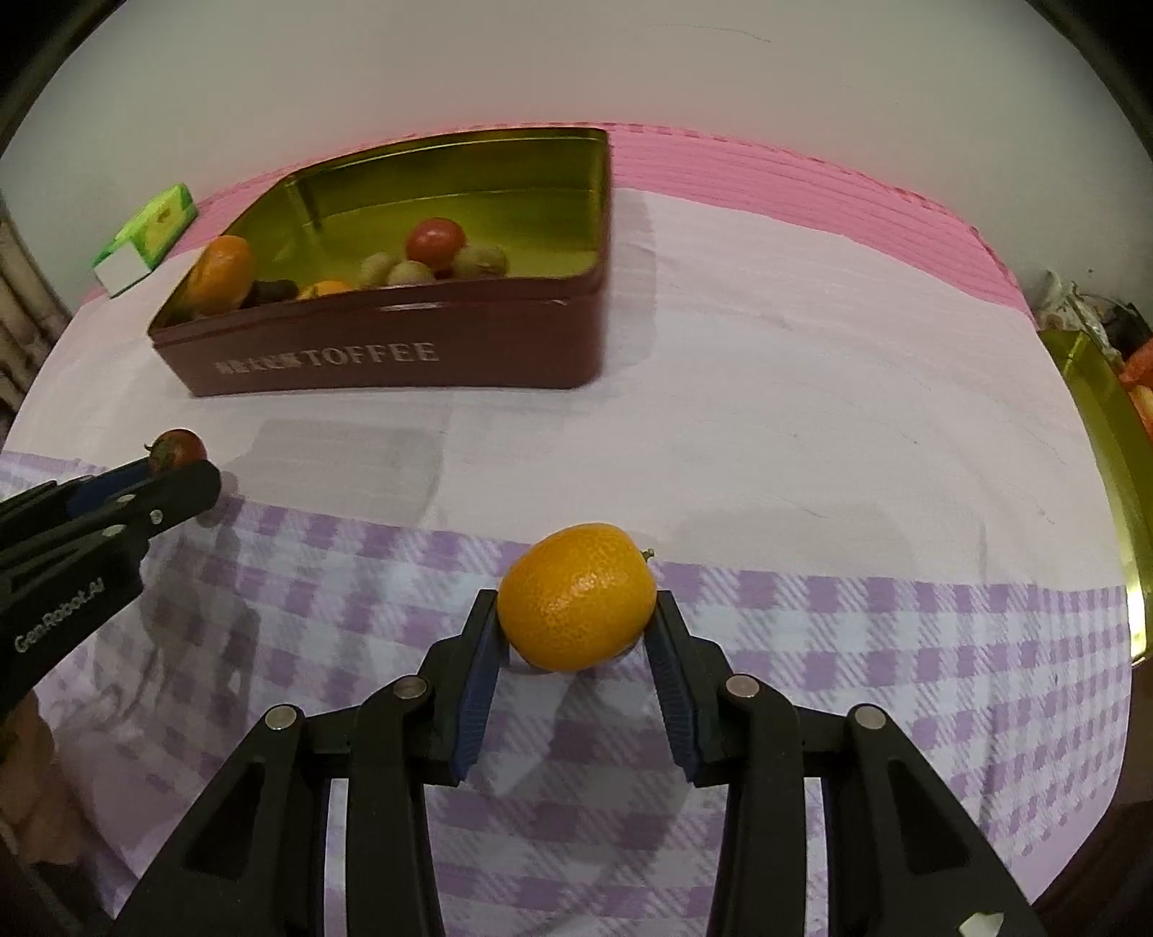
Q: For a time-of-flight sensor at the lens, would the small oval orange fruit at x=578, y=597 or the cherry tomato at x=434, y=242 return its echo earlier? Answer the small oval orange fruit at x=578, y=597 or the cherry tomato at x=434, y=242.
A: the small oval orange fruit
Q: If a level laser beam moves downward across the image from its top, which of the cherry tomato at x=434, y=242 or the small oval orange fruit at x=578, y=597 does it cross first?
A: the cherry tomato
